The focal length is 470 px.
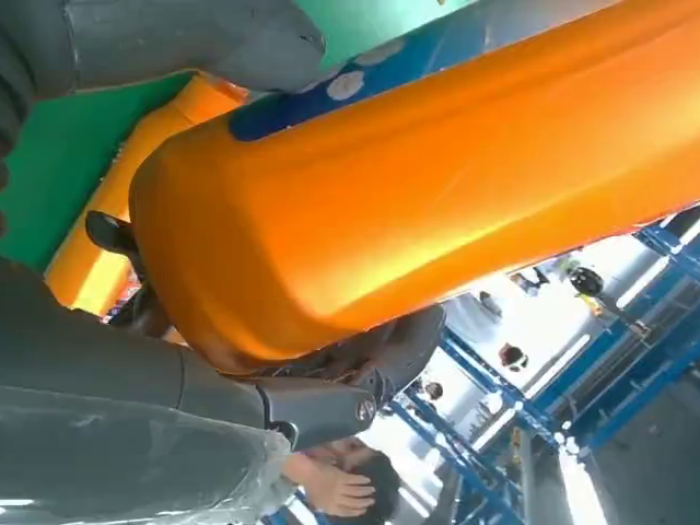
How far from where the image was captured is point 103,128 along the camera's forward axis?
0.908ft

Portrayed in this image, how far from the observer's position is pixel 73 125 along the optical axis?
25.9 centimetres

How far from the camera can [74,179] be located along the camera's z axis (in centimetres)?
28.4

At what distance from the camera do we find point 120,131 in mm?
290

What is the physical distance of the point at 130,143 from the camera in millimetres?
288

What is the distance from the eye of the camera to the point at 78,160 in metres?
0.28

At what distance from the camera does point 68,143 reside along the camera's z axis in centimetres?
26.4

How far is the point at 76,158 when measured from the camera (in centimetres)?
27.5
